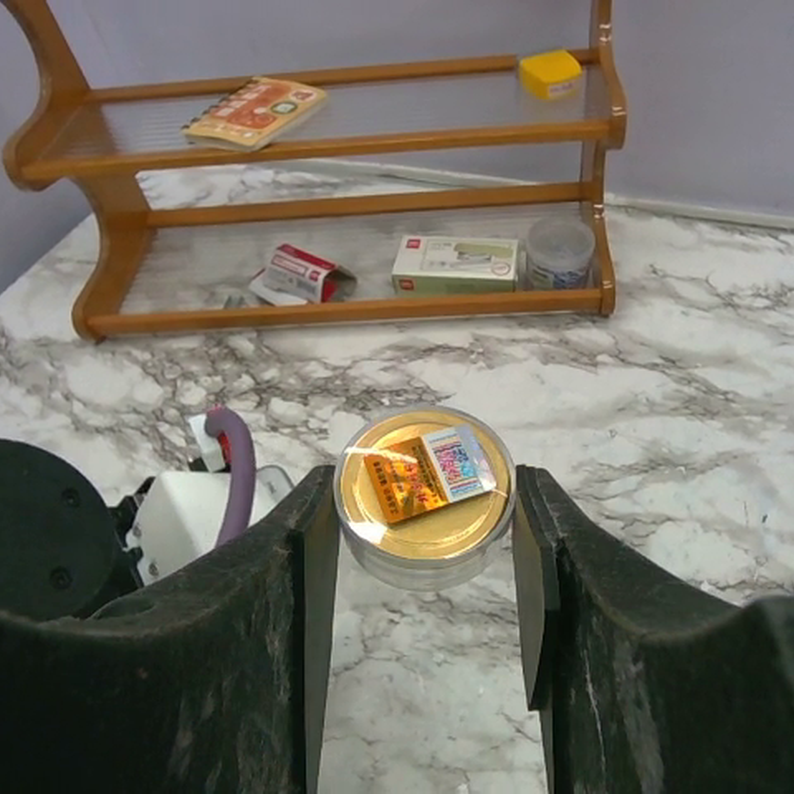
the round gold-topped cap measured width:
0.037 m
the yellow pill box span across:
0.050 m
farther one between the round gold-topped cap and the yellow pill box:
the yellow pill box
